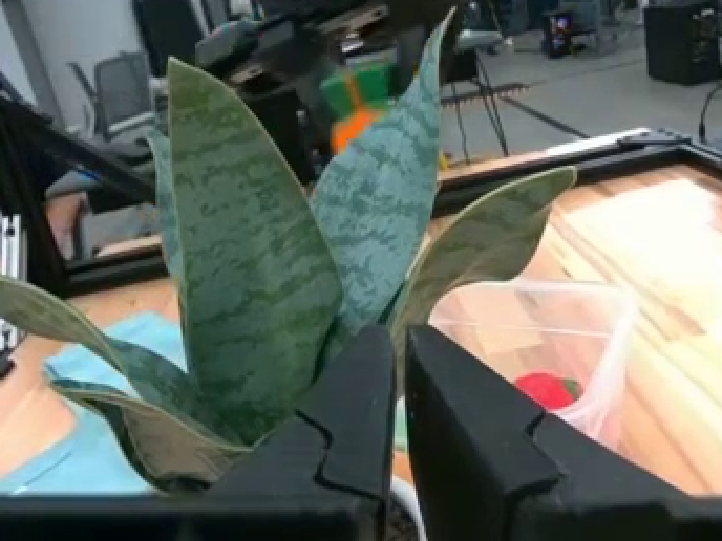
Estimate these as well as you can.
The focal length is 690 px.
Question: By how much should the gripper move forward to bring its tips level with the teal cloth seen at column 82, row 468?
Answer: 26.3 centimeters

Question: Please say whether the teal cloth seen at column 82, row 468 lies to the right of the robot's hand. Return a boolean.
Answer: false

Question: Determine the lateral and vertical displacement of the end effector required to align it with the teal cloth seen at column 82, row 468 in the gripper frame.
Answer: left: 17.8 centimeters and down: 24.1 centimeters

